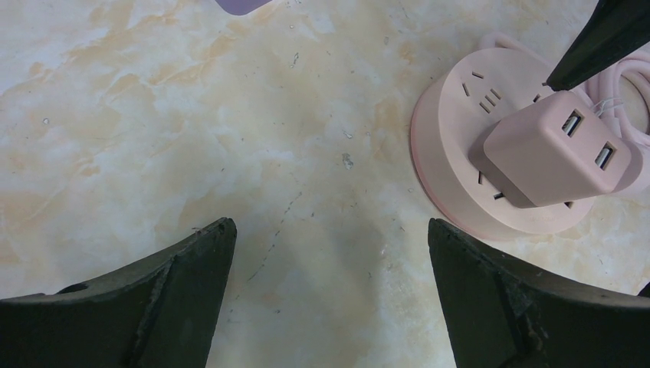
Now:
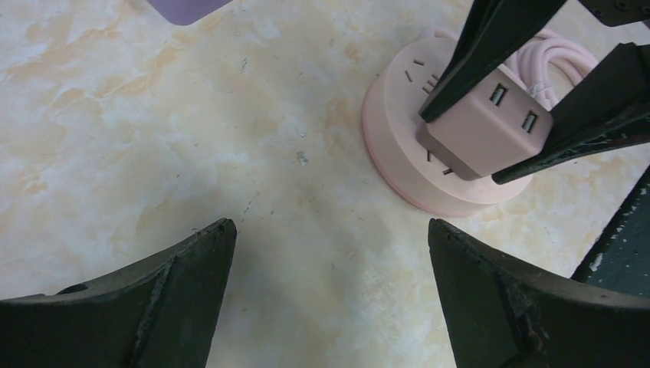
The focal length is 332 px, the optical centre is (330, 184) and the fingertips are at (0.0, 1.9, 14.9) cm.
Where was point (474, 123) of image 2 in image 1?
[540, 150]
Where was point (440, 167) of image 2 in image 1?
[491, 191]
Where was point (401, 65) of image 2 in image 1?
[459, 76]
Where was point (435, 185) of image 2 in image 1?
[482, 207]
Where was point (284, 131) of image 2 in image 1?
[331, 131]
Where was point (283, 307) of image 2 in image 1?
[317, 311]
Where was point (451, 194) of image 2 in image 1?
[498, 219]
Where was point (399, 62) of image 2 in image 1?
[458, 72]
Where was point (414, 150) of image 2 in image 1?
[464, 168]
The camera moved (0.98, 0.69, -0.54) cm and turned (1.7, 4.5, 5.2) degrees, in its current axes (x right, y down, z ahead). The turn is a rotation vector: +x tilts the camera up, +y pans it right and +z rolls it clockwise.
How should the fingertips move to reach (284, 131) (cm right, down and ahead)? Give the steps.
Match in image 1: (331, 131)
Lens distortion: small
Corrected for the turn = (331, 131) rotated by (-1.7, -4.5, -5.2) degrees = (301, 142)
Shift in x = 301 − 284 = 17 px
Pixels from centre = 301 − 330 = -29 px
Depth = (focal length × move right − pixels from centre × move ahead) / shift = (332 × 0.98 − (-29) × (-0.54)) / 17 = (325.36 − 15.66) / 17 = 309.7 / 17 = 18.2 cm
Right of the camera = (x − centre x) × depth / focal length = (284 − 330) × 18.2 / 332 = -2.5 cm
Down from the camera = (y − centre y) × depth / focal length = (131 − 184) × 18.2 / 332 = -2.9 cm
Offset = (right, down, depth) − fingertips = (-2.5, -2.9, 18.2) − (0.0, 1.9, 14.9) = (-2.5, -4.8, 3.3) cm
If I closed now, would that point be between the fingertips? no
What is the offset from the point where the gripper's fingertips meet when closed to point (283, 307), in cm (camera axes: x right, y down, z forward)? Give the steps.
Match in image 1: (317, 311)
Lens distortion: small
Corrected for the turn = (317, 311) rotated by (-1.7, -4.5, -5.2) degrees = (303, 325)
Shift in x = 303 − 283 = 20 px
Pixels from centre = 303 − 330 = -27 px
Depth = (focal length × move right − pixels from centre × move ahead) / shift = (332 × 0.98 − (-27) × (-0.54)) / 20 = (325.36 − 14.58) / 20 = 310.78 / 20 = 15.5 cm
Right of the camera = (x − centre x) × depth / focal length = (283 − 330) × 15.5 / 332 = -2.2 cm
Down from the camera = (y − centre y) × depth / focal length = (307 − 184) × 15.5 / 332 = 5.7 cm
Offset = (right, down, depth) − fingertips = (-2.2, 5.7, 15.5) − (0.0, 1.9, 14.9) = (-2.2, 3.8, 0.6) cm
If I closed now, would that point be between the fingertips? no
